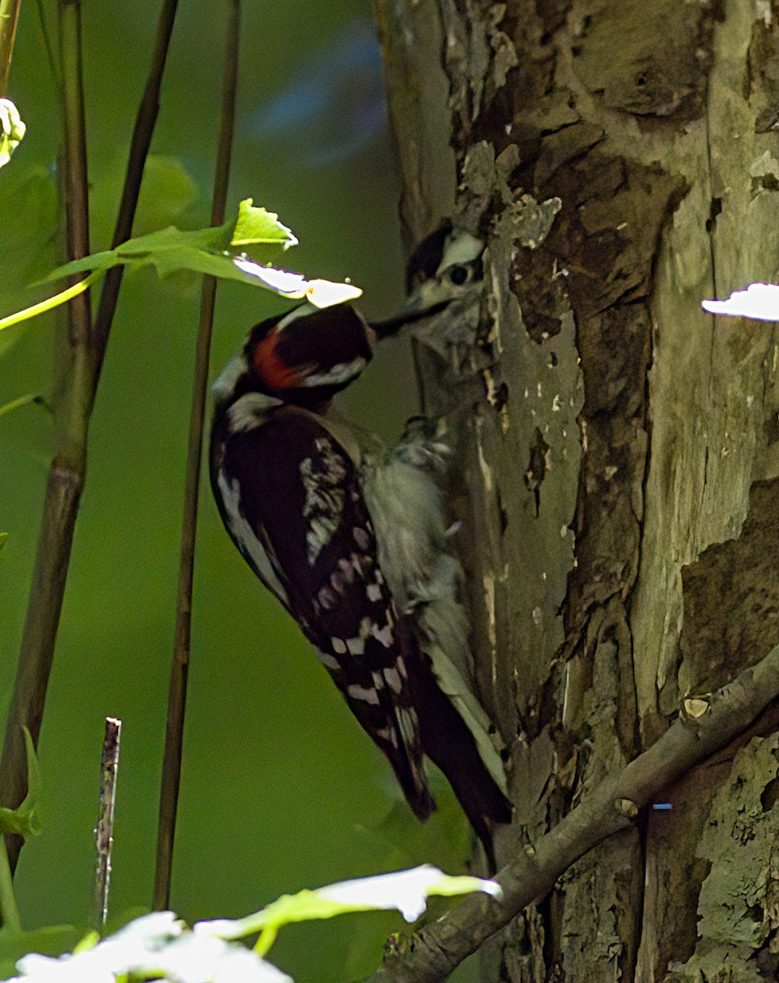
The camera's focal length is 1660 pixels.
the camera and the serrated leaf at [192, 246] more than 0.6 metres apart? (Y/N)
N
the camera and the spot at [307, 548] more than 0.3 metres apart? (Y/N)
Y
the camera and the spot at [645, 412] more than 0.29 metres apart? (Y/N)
Y
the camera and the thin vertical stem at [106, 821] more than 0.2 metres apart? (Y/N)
Y
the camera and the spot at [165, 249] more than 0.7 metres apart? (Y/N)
N
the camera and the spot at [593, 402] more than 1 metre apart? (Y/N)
N
